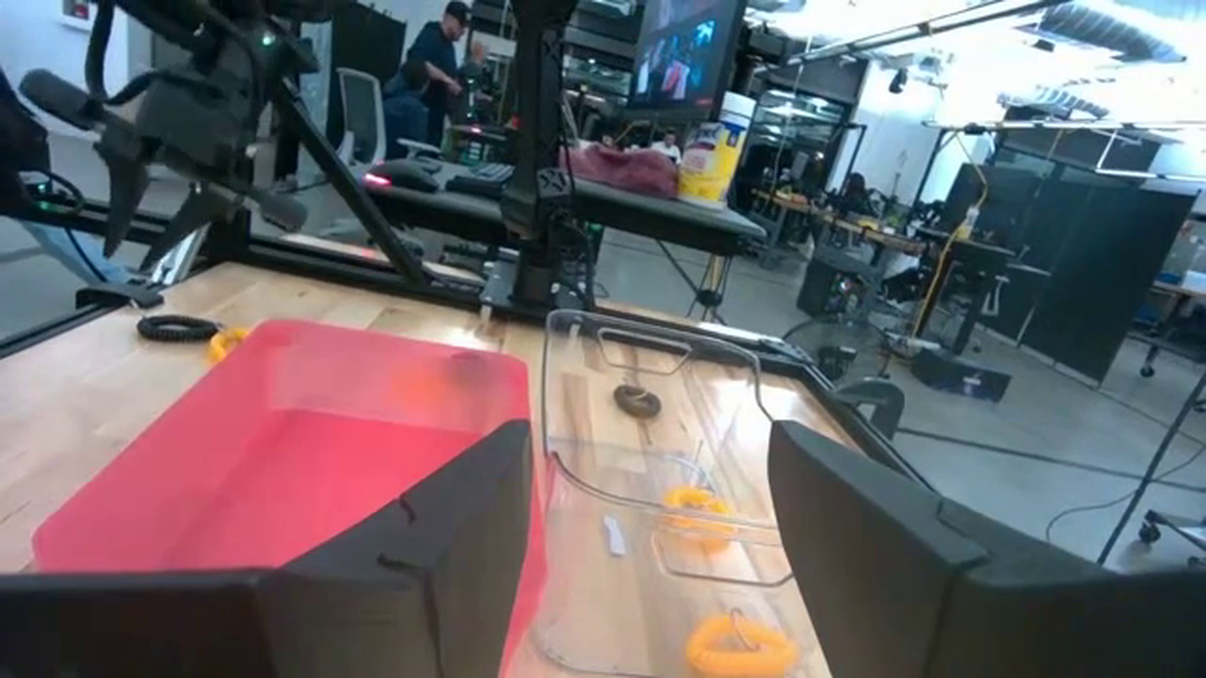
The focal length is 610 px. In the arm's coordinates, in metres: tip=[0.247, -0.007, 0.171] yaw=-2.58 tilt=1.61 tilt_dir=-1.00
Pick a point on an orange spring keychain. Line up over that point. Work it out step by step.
Orange spring keychain: at (773, 652)
Where the gripper would land: below the image
Gap right in the image ≈ 0.129 m
Gap up in the image ≈ 0.151 m
Image right, in the arm's axes = (cos(yaw), sin(yaw)) = (cos(-2.58), sin(-2.58)) = (-0.846, -0.533)
Image up, in the arm's axes = (-sin(yaw), cos(yaw)) = (0.533, -0.846)
Move = gap right * image right + gap up * image up = 0.129 * (-0.846, -0.533) + 0.151 * (0.533, -0.846) = (-0.029, -0.197) m
New position = tip + move = (0.247, -0.007) + (-0.029, -0.197) = (0.218, -0.204) m
Distance to move = sqrt((-0.029)^2 + (-0.197)^2) = 0.199 m
Lined up before the move (within 0.02 m)? 0.199 >= 0.02, so no
